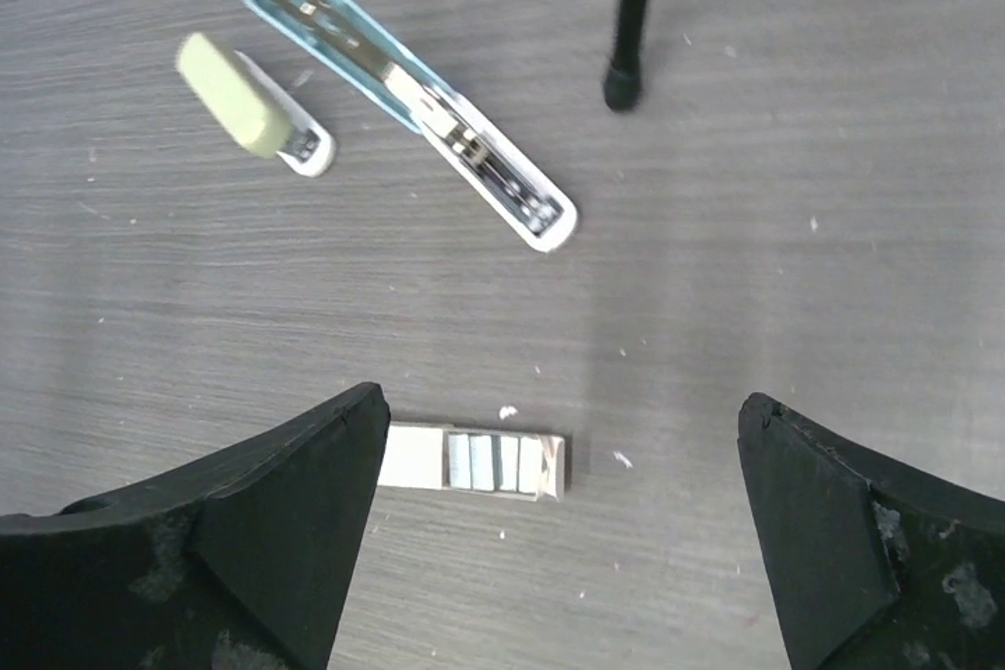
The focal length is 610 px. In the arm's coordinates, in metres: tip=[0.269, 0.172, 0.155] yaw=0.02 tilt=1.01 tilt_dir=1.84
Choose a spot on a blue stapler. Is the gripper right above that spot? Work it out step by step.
Blue stapler: pixel (447, 129)
Going straight down, the gripper lands at: (675, 396)
Offset right in the image ~ -0.101 m
Offset up in the image ~ 0.127 m
Image right, in the arm's axes = (cos(yaw), sin(yaw)) = (cos(0.02), sin(0.02)) = (1.000, 0.020)
Image up, in the arm's axes = (-sin(yaw), cos(yaw)) = (-0.020, 1.000)
Move = offset right * image right + offset up * image up = -0.101 * (1.000, 0.020) + 0.127 * (-0.020, 1.000) = (-0.104, 0.125) m
New position = tip + move = (0.269, 0.172) + (-0.104, 0.125) = (0.165, 0.297) m
Distance to move = sqrt((-0.104)**2 + 0.125**2) = 0.163 m
Lined up (within 0.02 m)? 0.163 >= 0.02, so no
